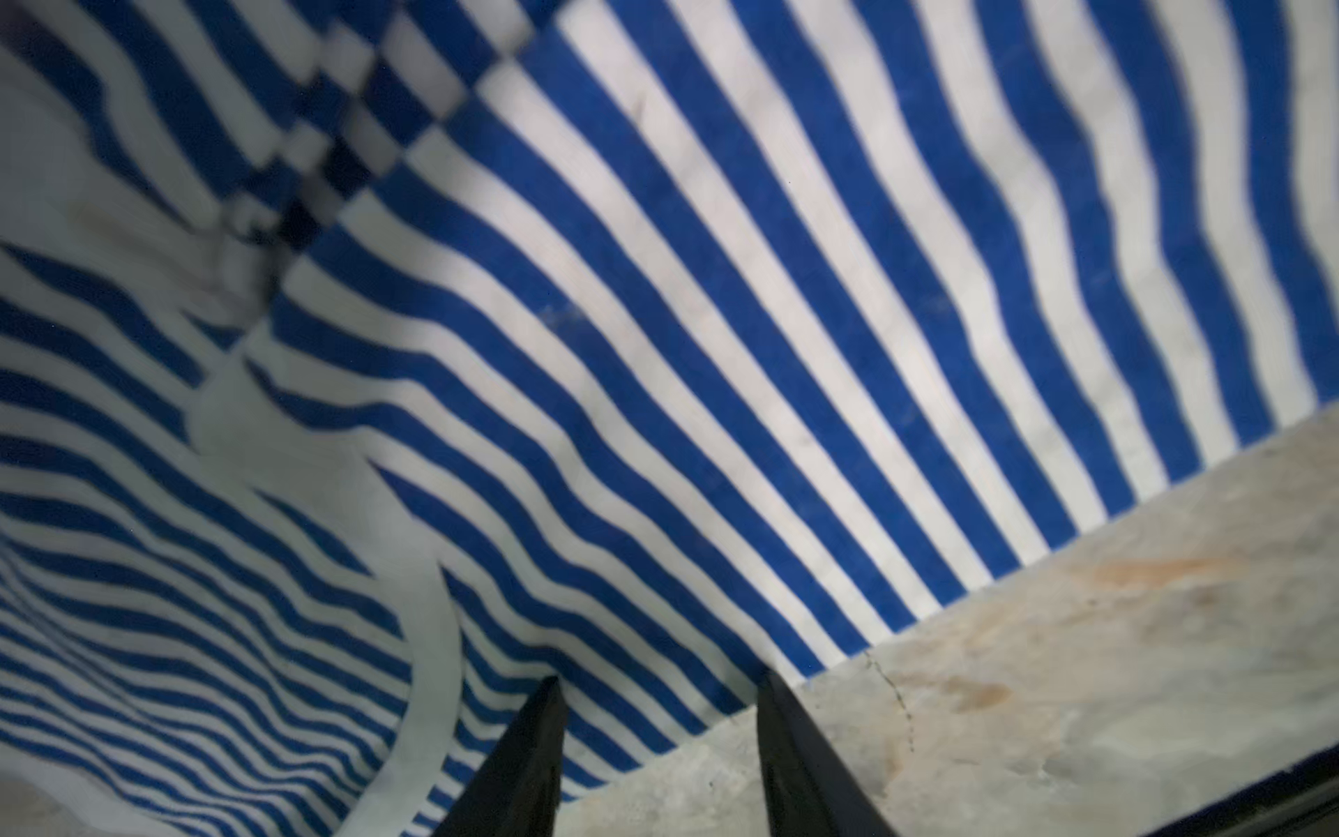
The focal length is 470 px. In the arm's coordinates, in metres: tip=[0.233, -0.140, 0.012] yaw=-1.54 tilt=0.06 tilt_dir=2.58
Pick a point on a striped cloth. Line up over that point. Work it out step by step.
Striped cloth: at (760, 309)
Where the gripper would land: (657, 676)
Gap right in the picture ≈ 0.014 m
Gap up in the picture ≈ 0.073 m
Picture right, in the arm's axes = (cos(yaw), sin(yaw)) = (cos(-1.54), sin(-1.54)) = (0.031, -1.000)
Picture up, in the arm's axes = (-sin(yaw), cos(yaw)) = (1.000, 0.031)
Move = gap right × picture right + gap up × picture up = 0.014 × (0.031, -1.000) + 0.073 × (1.000, 0.031) = (0.073, -0.012) m
New position = tip + move = (0.233, -0.140) + (0.073, -0.012) = (0.306, -0.152) m
Distance to move = √(0.073² + (-0.012)²) = 0.074 m
Lined up before the move (within 0.02 m)? 0.074 ≥ 0.02, so no
